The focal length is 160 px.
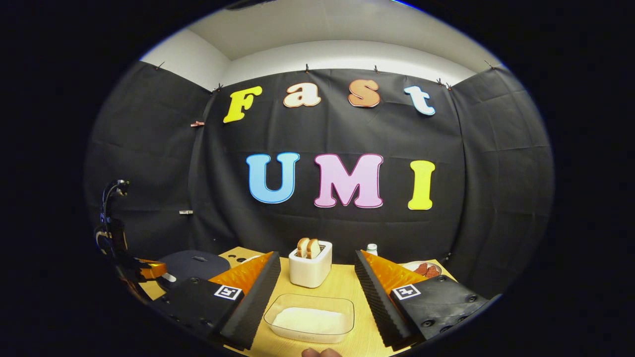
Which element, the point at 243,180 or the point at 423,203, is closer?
the point at 423,203

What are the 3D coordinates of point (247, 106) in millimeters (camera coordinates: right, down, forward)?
(-486, -585, 886)

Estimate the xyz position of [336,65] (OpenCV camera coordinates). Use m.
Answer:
(0.137, -1.028, 0.902)

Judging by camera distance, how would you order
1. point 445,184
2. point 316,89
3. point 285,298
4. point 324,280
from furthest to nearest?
1. point 316,89
2. point 445,184
3. point 324,280
4. point 285,298

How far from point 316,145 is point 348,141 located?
176 mm

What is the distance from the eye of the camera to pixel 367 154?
798mm

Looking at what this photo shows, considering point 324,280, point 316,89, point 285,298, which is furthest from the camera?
point 316,89

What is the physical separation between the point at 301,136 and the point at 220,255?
896mm

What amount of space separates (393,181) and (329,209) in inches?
14.96

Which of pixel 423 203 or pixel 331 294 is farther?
pixel 423 203

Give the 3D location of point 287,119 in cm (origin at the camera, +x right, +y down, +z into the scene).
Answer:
(-18.2, -42.8, 86.5)

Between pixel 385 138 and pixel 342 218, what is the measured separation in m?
0.547

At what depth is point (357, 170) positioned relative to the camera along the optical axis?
798mm

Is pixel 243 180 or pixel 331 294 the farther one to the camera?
pixel 243 180

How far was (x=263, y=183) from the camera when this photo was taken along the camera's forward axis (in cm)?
85.6

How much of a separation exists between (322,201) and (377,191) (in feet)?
0.957

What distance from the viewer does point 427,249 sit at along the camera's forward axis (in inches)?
27.87

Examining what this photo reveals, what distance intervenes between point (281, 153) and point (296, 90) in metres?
0.506

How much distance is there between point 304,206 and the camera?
2.707 feet

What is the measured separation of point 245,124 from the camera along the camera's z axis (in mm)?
891

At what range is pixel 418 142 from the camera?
2.498 ft

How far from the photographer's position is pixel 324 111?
2.763 ft

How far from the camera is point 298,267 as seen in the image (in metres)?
0.493
